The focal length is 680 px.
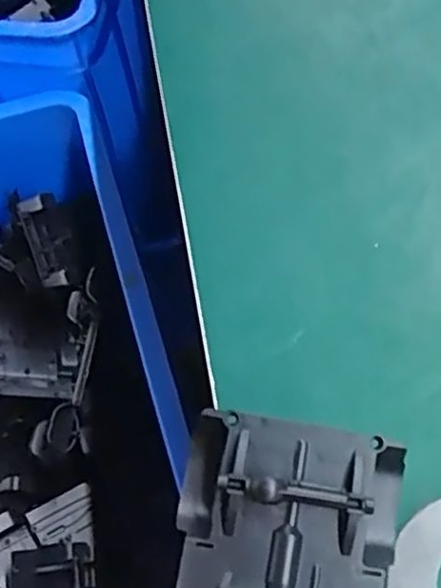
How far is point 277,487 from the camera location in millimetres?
219

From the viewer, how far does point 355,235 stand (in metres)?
0.360

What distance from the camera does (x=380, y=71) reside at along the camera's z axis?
1.373ft

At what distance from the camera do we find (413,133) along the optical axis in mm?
391

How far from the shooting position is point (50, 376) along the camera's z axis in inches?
22.96

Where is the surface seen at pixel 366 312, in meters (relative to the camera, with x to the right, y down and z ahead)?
(0.074, 0.009, 0.337)

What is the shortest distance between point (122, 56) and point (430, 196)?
0.474 metres

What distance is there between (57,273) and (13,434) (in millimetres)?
147

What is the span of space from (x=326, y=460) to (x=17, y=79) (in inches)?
23.70

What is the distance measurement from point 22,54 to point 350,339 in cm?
48.7

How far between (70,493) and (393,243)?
1.234 ft

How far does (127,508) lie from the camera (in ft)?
1.947

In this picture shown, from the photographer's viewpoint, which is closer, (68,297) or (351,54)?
(351,54)

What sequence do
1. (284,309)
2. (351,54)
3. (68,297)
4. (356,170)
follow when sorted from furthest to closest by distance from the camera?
(68,297) > (351,54) > (356,170) > (284,309)

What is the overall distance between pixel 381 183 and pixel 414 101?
0.221ft

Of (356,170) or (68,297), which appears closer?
(356,170)

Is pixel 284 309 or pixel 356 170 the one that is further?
pixel 356 170

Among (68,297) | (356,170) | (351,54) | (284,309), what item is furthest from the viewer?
(68,297)

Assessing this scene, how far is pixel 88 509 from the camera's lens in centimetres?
59.2

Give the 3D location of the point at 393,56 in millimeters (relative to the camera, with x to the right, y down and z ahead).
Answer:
(110, -150, 426)

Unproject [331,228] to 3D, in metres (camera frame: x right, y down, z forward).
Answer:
(0.061, -0.036, 0.365)

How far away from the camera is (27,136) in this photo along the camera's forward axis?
69.4cm

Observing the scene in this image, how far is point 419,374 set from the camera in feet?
1.034
